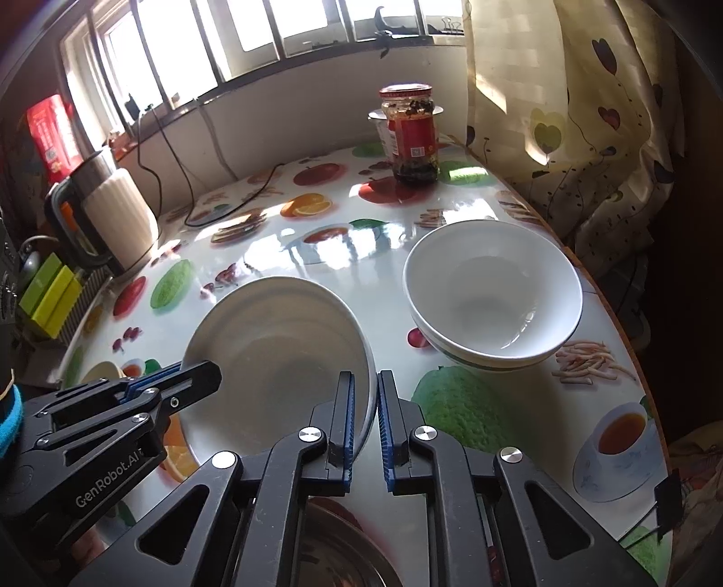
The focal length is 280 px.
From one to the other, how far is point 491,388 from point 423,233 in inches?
6.77

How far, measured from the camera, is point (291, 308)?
144 millimetres

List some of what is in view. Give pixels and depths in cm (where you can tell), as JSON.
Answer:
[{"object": "red-labelled jar", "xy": [414, 136], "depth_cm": 28.5}, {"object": "metal bowl", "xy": [344, 547]}, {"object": "heart-patterned curtain", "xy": [565, 113]}]

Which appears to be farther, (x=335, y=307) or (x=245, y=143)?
(x=245, y=143)

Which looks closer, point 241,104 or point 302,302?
point 302,302

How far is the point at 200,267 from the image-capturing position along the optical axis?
0.32m

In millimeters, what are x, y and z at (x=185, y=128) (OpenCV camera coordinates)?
(-387, -394, 424)

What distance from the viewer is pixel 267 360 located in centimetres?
14.9

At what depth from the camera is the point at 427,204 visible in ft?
1.01

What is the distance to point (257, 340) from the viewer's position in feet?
0.49

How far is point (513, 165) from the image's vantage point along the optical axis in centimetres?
38.5

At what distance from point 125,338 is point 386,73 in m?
0.63

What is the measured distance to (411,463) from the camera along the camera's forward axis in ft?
0.23

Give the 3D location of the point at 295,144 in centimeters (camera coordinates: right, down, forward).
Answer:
(-13.8, -34.0, 50.0)

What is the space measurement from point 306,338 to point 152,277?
1.218 feet

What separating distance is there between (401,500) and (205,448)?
11.3cm

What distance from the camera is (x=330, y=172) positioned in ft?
1.39
